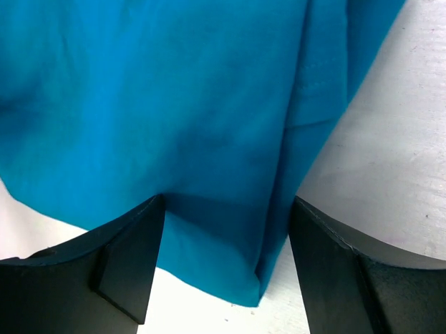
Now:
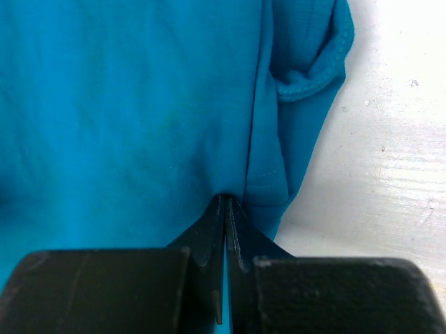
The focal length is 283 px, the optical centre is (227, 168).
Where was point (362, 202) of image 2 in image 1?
[429, 120]
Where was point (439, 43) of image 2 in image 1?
out of view
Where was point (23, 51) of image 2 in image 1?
out of view
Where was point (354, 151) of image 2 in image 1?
[431, 54]
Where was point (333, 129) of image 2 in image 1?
[408, 25]
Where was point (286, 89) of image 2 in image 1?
out of view
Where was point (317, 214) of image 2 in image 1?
[370, 135]
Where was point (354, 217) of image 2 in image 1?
[415, 139]
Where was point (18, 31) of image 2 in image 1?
out of view
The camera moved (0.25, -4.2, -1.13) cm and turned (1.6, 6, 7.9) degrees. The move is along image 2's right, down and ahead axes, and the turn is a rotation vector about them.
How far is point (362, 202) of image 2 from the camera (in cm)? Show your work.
Same point in image 1: (429, 120)
Lens distortion: small
Corrected for the turn = (429, 120) rotated by (-1.6, -6, -7.9) degrees = (379, 107)
Shift in y = 107 − 202 = -95 px
Pixels from centre = 107 − 168 = -61 px
Depth = (focal length × move down − pixels from centre × move ahead) / shift = (283 × (-4.2) − (-61) × (-1.13)) / (-95) = (-1188.6 − 68.93) / (-95) = -1257.53 / (-95) = 13.2 cm
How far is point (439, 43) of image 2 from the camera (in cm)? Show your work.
Same point in image 1: out of view, so can't triangulate
Depth by eye ≈ 10.2 cm
